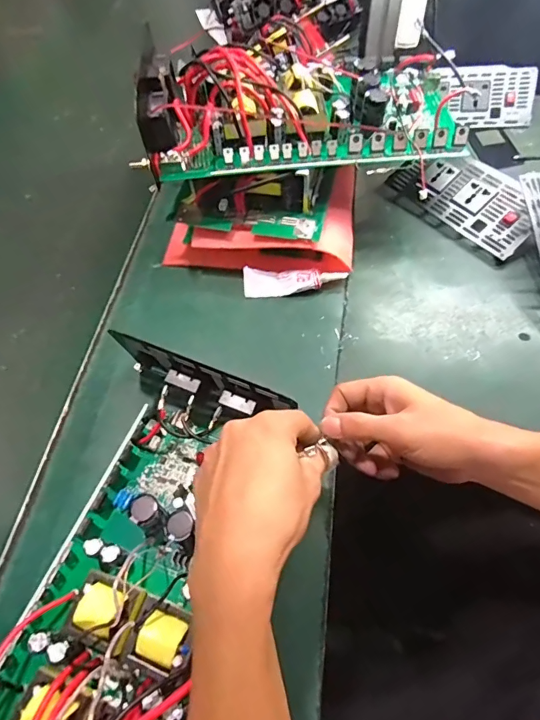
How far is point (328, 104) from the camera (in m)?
0.432
